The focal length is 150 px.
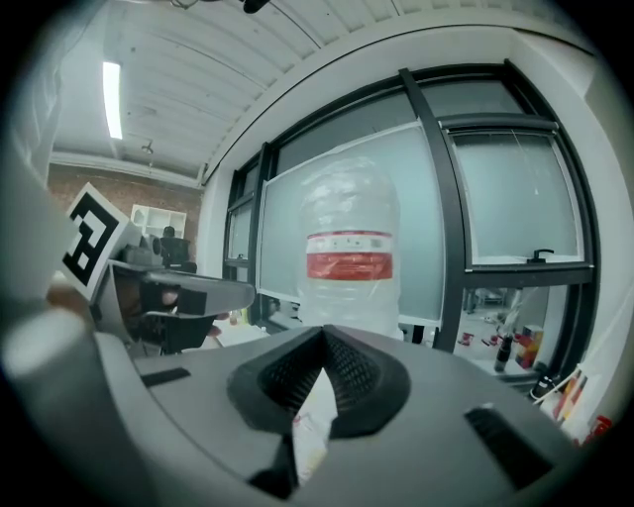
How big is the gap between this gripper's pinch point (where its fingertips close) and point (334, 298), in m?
0.193

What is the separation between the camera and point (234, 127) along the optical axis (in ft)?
5.057

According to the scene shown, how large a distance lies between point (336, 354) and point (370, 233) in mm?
239

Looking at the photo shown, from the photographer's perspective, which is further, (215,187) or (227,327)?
(215,187)

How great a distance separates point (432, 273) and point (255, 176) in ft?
7.557

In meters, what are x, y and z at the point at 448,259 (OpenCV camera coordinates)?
(0.565, 0.033, 0.546)

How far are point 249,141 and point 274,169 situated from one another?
568mm

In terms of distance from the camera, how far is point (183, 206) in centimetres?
229.0

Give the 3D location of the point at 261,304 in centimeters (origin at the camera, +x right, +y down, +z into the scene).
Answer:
(-65.6, 57.5, 154.6)

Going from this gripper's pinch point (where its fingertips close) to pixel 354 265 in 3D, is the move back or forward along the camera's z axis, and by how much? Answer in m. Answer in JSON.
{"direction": "forward", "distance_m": 0.173}

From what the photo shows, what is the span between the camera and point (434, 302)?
0.625m

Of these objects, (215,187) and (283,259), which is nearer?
(283,259)

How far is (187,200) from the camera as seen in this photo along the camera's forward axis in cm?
234.5

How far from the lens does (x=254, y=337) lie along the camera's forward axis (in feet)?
4.039

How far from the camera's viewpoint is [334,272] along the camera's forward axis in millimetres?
289

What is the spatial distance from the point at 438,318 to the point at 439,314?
0.070 ft

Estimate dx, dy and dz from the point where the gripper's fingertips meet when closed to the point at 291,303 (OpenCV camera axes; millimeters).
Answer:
(-257, 417, 1224)

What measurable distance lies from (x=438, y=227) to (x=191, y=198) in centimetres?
379.4

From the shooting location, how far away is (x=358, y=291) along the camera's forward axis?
0.277 metres

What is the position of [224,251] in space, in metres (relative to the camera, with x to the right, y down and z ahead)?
(-1.451, -0.024, 2.044)

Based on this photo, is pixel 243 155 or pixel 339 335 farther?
pixel 243 155

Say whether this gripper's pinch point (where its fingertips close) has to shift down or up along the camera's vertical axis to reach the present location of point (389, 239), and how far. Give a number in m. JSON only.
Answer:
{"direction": "up", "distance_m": 0.081}

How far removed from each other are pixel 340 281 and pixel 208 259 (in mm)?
2299

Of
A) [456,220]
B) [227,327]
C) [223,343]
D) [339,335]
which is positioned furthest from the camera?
[227,327]

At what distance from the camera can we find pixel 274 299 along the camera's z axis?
4.903ft

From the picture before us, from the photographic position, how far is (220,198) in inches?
79.03

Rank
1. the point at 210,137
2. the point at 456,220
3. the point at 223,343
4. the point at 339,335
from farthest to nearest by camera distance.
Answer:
the point at 210,137
the point at 223,343
the point at 456,220
the point at 339,335
